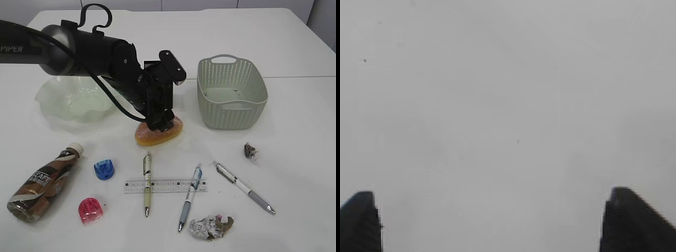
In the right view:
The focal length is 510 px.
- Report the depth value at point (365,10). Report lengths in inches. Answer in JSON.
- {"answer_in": 11.9}
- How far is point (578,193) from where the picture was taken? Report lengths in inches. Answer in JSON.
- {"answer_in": 13.2}
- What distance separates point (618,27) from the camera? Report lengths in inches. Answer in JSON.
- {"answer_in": 12.5}
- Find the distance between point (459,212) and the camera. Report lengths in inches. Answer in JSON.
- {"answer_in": 13.0}
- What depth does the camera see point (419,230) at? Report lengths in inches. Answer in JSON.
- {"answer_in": 13.0}
